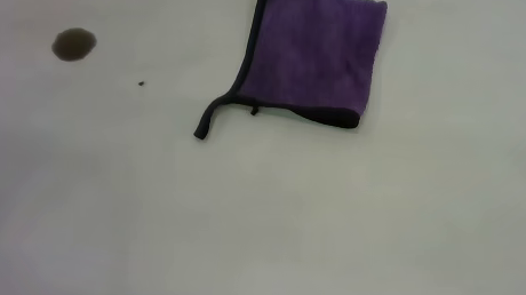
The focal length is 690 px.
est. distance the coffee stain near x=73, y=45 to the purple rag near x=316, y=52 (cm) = 20
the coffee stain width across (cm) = 4
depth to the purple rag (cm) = 57
